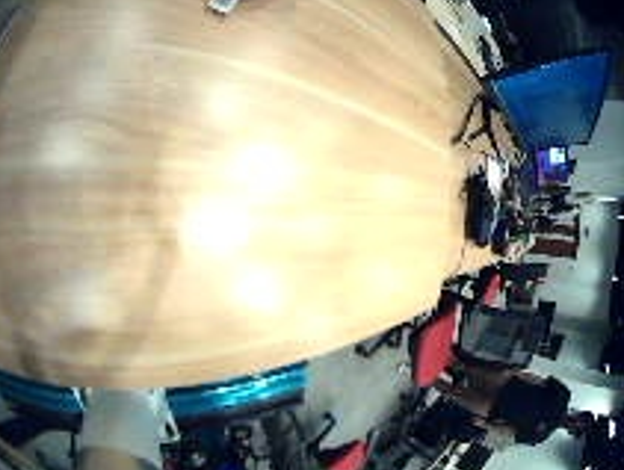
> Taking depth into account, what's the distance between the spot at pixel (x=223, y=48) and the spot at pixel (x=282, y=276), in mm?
Somewhere around 236 mm.
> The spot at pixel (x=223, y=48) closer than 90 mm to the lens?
No
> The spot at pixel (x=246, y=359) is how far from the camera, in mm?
About 215 mm.
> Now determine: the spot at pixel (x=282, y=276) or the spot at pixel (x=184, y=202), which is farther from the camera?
The spot at pixel (x=282, y=276) is further.
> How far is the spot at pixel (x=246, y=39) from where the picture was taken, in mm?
Maybe 169 mm.
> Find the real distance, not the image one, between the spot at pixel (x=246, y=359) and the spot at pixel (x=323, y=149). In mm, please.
I'd say 242 mm.
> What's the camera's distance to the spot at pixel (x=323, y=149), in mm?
Looks like 234 mm.
